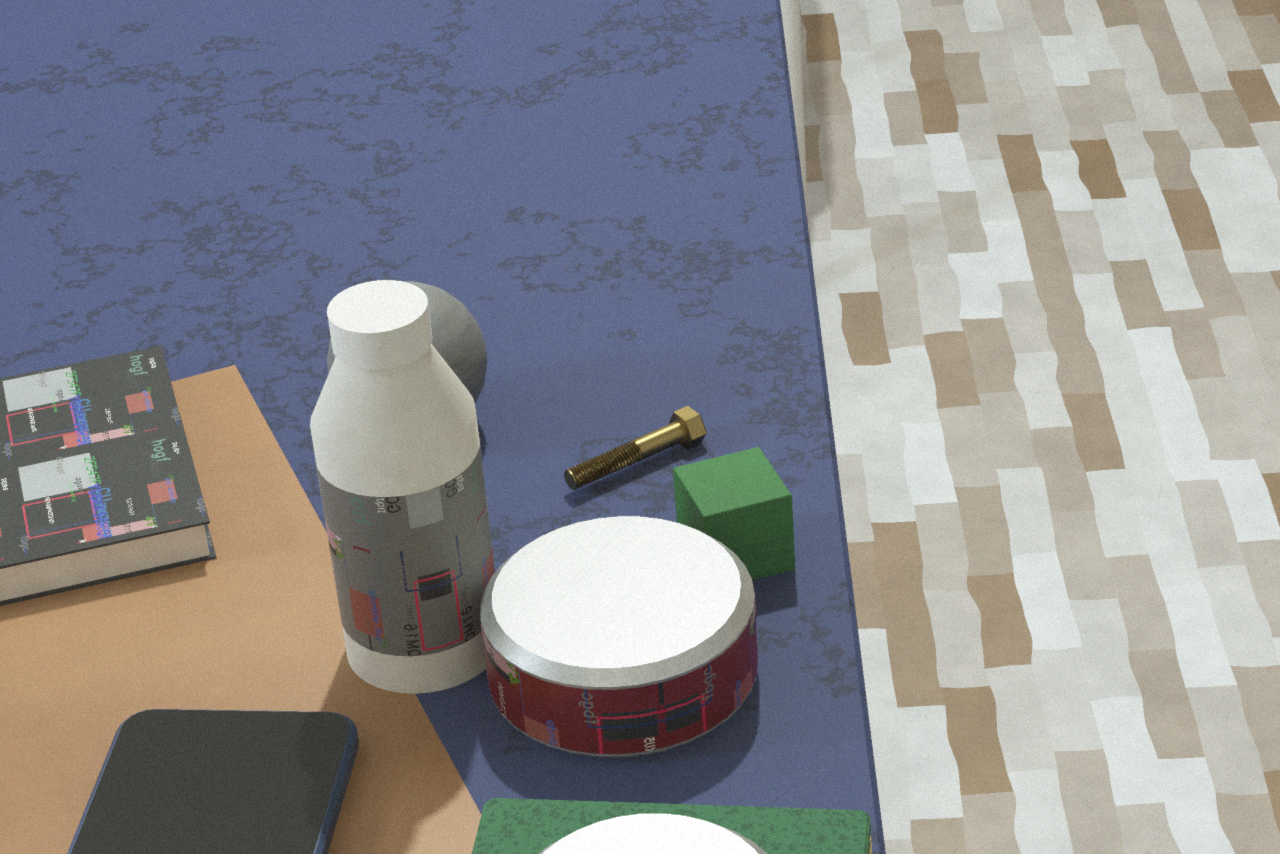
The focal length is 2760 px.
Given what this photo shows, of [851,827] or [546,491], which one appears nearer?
[851,827]

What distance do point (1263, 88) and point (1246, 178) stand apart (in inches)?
7.66

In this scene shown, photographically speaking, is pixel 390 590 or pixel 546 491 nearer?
pixel 390 590

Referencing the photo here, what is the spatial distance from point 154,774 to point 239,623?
0.279 feet

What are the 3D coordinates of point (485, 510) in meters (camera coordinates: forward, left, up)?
(0.860, 0.048, -0.026)

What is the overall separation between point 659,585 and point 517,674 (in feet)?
0.177

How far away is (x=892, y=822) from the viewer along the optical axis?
1974mm

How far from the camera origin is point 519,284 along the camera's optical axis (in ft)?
3.537

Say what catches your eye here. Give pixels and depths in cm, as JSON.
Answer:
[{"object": "bottle", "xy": [401, 494], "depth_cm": 82.9}, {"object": "can", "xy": [620, 636], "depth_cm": 83.2}]

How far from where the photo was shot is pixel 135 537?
926 mm

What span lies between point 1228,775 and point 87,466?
1223 mm

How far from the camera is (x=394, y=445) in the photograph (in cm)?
82.2

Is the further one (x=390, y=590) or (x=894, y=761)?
(x=894, y=761)

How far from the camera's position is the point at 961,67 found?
9.682ft

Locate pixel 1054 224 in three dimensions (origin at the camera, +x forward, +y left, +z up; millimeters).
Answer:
(2662, -399, 195)

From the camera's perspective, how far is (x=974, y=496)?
7.542ft

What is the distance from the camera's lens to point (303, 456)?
3.242 feet

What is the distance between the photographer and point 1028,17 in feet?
9.976
